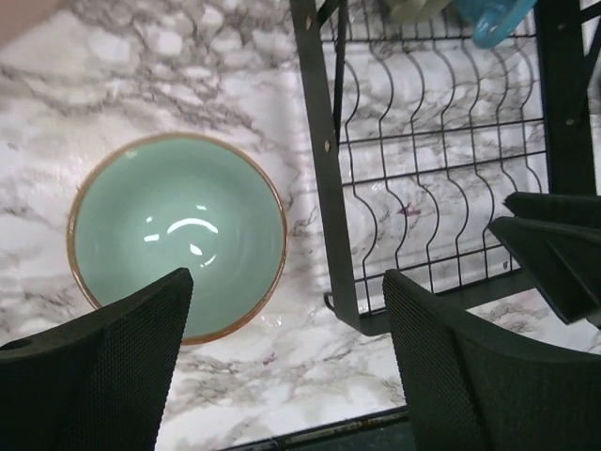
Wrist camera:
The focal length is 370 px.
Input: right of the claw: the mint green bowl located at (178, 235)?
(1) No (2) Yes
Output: 1
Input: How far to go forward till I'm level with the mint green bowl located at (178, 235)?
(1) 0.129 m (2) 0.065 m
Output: 2
